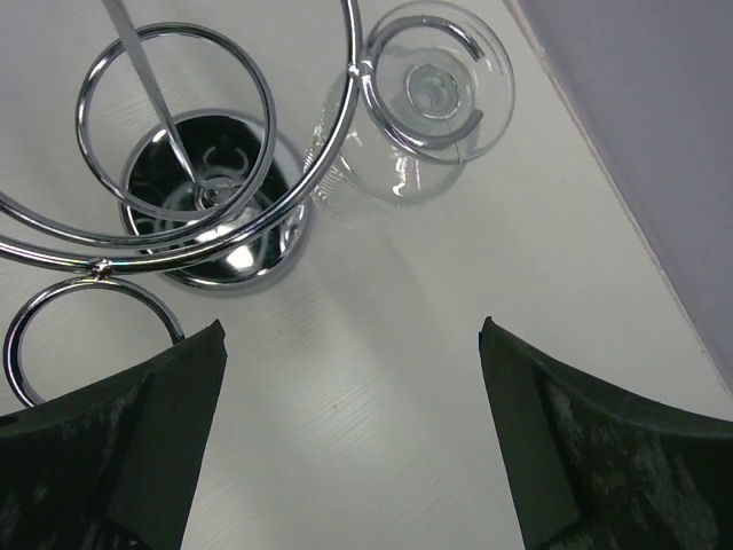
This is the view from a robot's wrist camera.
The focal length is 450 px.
How far away from the viewer does the spot at (116, 125) sit? (Unit: metres)
Answer: 0.344 m
How far away from the viewer does the spot at (716, 147) sit? (Unit: metres)
Answer: 0.360 m
How far away from the viewer does the spot at (318, 93) sit? (Unit: metres)
Answer: 0.386 m
How far away from the viewer does the spot at (692, 118) sit? (Unit: metres)
Answer: 0.364 m
How far away from the viewer does the spot at (472, 482) sit? (Unit: metres)
Answer: 0.392 m
How far away from the viewer does the spot at (300, 91) sit? (Unit: metres)
Answer: 0.382 m
how far the spot at (692, 118) from the spot at (300, 91)
(Unit: metres)
Answer: 0.325 m
At what distance from the camera does the spot at (483, 481) appear? (Unit: metres)
Answer: 0.395 m
